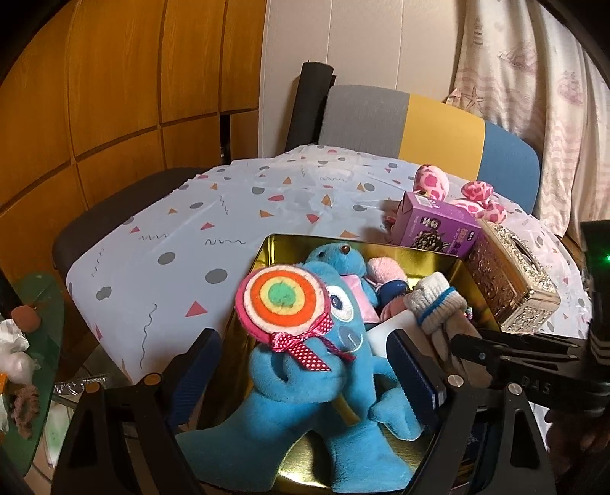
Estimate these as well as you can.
Input: please estimate depth for point column 272, row 118
(in inches)
Output: 49.9 in.
Input: please estimate depth for point column 184, row 168
(in inches)
Output: 26.9 in.
Input: please estimate depth for point column 220, row 168
(in inches)
Output: 25.8 in.
Input: please estimate depth for point column 129, row 116
(in inches)
Output: 20.6 in.
